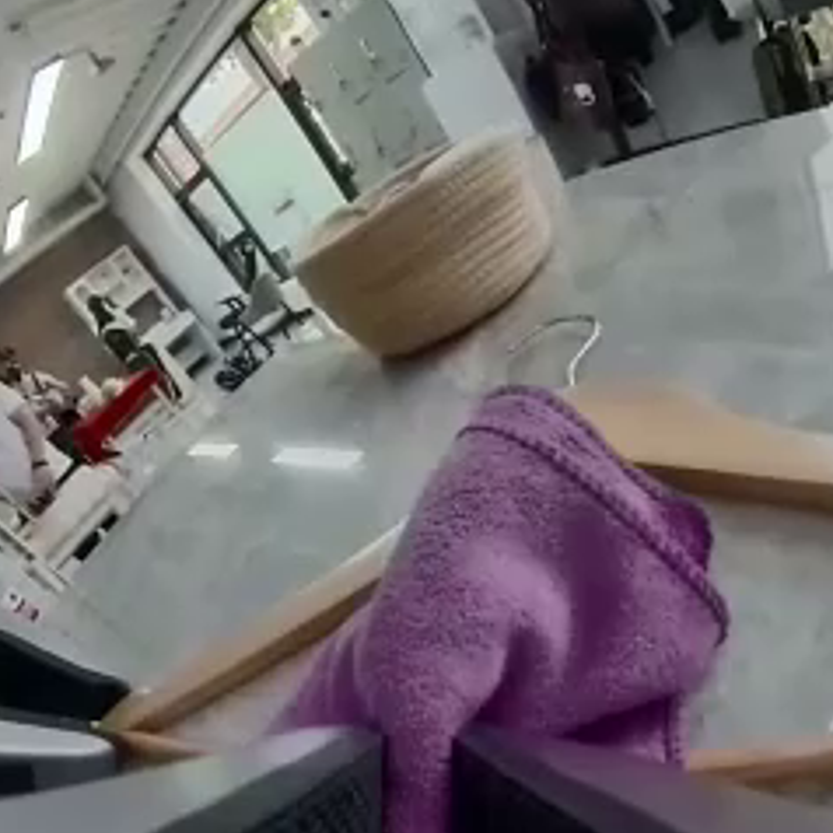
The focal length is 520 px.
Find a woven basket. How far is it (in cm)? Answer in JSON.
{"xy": [453, 236], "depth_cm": 30.2}
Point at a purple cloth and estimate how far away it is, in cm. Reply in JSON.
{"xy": [544, 596], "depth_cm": 10.2}
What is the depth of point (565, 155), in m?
2.343
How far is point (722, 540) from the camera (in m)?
0.138
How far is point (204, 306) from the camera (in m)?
5.378
